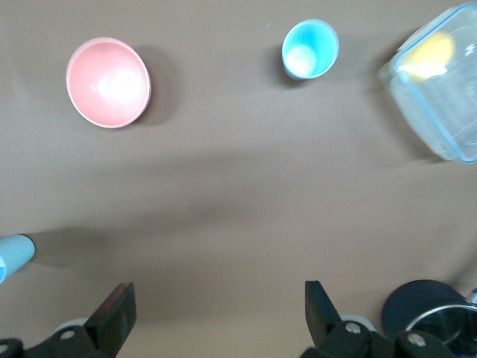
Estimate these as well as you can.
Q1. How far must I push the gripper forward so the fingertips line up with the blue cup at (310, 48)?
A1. 33.7 cm

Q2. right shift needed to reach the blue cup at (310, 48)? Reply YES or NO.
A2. YES

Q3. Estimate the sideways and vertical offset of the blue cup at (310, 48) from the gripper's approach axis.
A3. right by 12.9 cm, up by 24.0 cm

